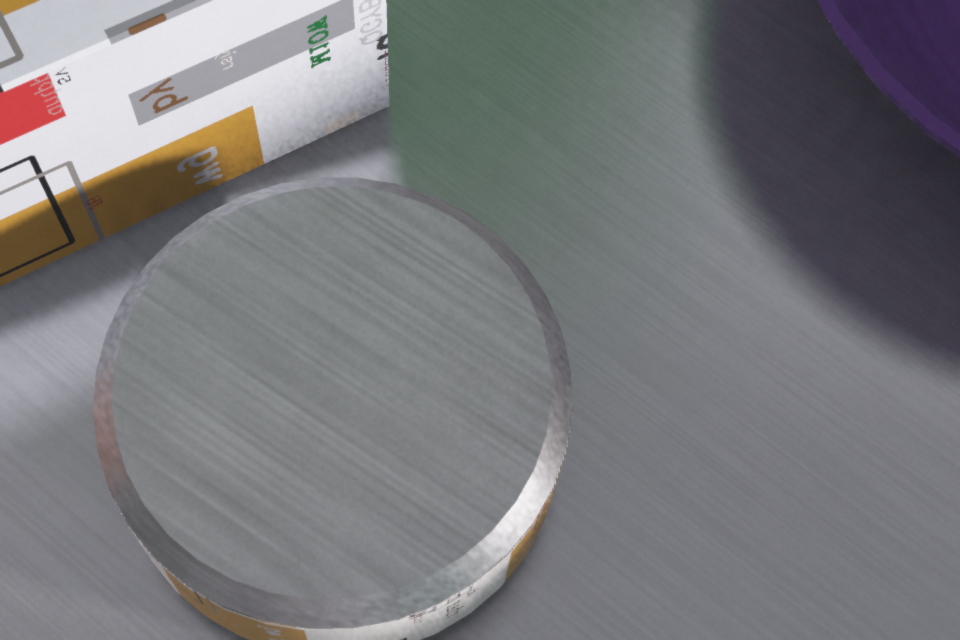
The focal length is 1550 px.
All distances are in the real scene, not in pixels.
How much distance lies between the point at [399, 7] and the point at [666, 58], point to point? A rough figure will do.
0.06 m.
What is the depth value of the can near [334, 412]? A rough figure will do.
0.27 m.
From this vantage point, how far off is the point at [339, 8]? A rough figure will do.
0.29 m.
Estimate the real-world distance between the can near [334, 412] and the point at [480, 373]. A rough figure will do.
0.03 m.
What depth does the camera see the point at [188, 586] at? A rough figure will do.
0.26 m.
